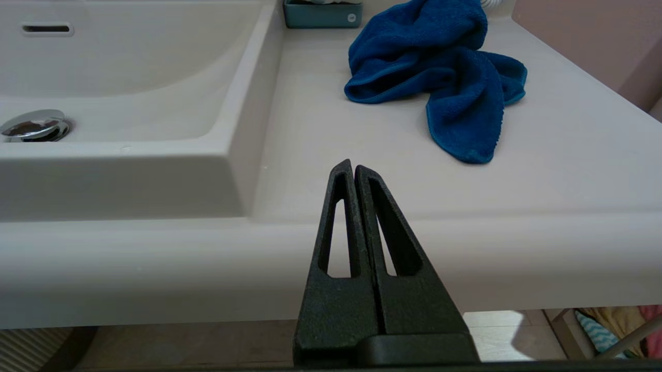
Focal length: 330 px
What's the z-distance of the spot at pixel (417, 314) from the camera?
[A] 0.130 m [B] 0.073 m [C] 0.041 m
B
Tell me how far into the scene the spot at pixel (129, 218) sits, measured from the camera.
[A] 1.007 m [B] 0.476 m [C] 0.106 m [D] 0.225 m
D
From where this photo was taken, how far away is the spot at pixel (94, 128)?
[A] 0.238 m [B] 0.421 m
B
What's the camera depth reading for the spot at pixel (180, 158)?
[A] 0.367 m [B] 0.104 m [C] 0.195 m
C
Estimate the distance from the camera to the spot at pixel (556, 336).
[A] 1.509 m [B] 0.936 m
B
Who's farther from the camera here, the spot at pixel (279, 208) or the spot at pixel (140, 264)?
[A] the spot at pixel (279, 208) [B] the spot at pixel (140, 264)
A
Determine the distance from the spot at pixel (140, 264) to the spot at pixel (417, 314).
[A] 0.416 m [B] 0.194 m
B
